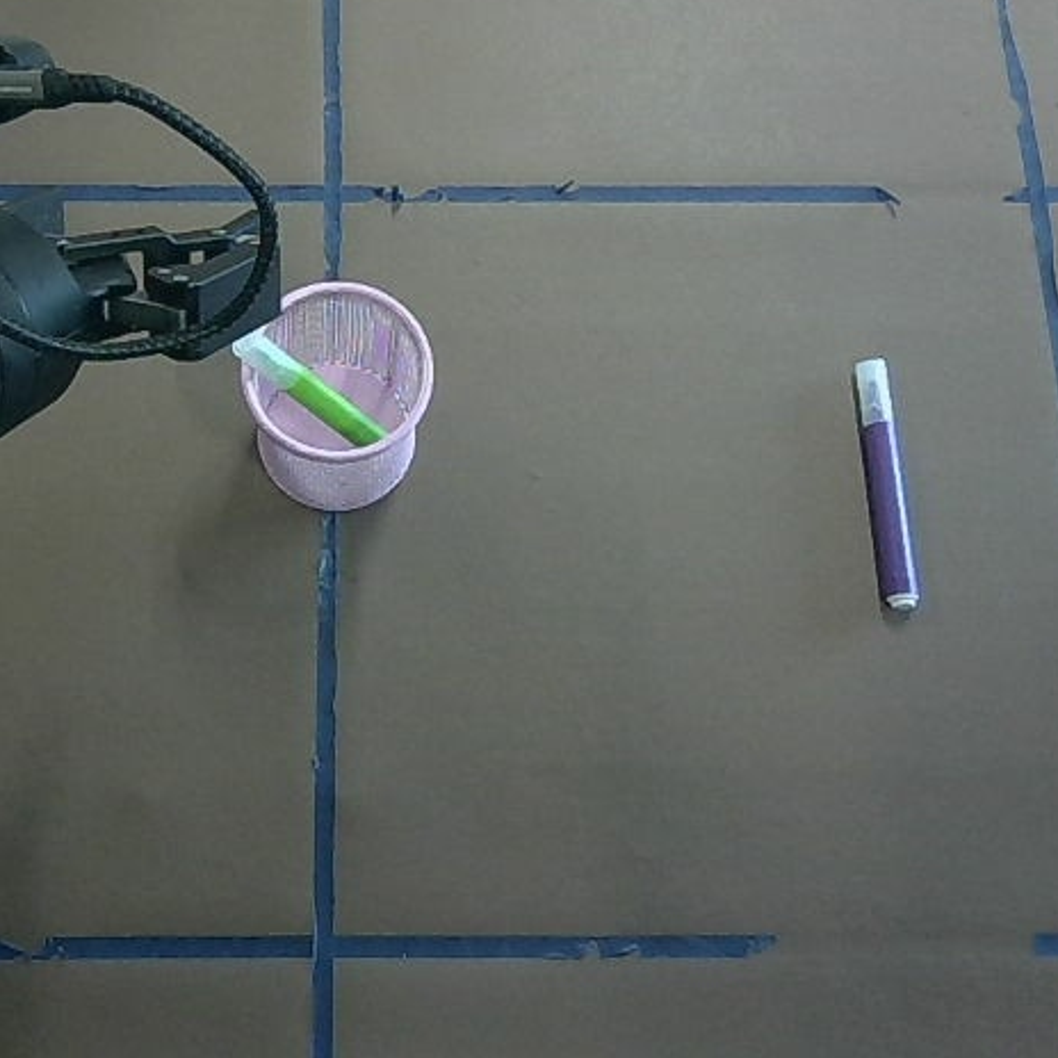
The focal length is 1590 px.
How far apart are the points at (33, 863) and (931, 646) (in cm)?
46.0
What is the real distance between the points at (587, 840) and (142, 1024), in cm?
22.7
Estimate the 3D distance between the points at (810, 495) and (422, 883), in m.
0.28
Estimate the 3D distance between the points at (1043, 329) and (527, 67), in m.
0.32
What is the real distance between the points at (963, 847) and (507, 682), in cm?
23.4
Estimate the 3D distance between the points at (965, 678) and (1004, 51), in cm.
37.6
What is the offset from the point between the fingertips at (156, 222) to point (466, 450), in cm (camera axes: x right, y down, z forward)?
13.6, 9.9, 21.9
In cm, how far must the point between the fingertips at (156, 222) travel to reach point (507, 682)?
31.3
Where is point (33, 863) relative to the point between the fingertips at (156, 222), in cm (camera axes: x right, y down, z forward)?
-7.8, 29.4, 14.1
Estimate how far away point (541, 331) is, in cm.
86.9
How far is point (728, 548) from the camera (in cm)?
82.7
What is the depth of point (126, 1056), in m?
0.74
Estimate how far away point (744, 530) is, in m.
0.83
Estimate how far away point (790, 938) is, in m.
0.76
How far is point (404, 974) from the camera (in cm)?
75.4
